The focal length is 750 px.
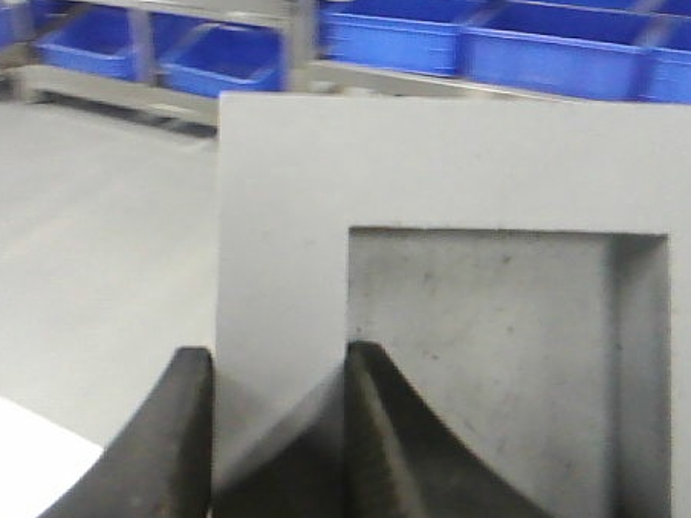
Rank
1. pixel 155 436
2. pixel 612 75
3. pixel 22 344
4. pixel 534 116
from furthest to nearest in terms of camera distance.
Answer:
pixel 612 75, pixel 22 344, pixel 534 116, pixel 155 436

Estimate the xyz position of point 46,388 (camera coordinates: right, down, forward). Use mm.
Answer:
(-675, 295, 1687)

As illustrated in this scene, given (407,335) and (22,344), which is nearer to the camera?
(407,335)

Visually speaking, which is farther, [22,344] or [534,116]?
[22,344]

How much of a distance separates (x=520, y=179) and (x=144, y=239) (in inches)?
87.27

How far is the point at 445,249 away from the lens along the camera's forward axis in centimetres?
12.5

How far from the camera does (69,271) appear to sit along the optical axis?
6.855 feet

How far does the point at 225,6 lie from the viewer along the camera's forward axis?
98.57 inches

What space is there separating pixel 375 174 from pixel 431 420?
0.04 m

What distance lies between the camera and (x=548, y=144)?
0.373ft

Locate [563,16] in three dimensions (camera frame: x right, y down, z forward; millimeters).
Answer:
(672, -755, 2377)

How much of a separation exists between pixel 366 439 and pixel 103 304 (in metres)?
1.97

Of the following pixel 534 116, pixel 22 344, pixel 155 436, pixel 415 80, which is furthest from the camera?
pixel 415 80

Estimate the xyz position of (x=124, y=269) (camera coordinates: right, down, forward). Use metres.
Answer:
(-0.623, 0.032, 2.097)

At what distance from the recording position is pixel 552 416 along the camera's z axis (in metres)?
0.13

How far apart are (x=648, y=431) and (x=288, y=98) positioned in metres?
0.07

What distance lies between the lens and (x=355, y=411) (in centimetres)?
10.9

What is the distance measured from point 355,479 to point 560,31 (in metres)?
2.50

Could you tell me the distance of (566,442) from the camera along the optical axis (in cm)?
12.8

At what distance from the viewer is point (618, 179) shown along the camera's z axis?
0.377 ft

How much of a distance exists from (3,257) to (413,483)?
2.29m

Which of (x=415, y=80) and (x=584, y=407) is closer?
(x=584, y=407)

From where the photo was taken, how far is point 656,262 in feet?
0.39
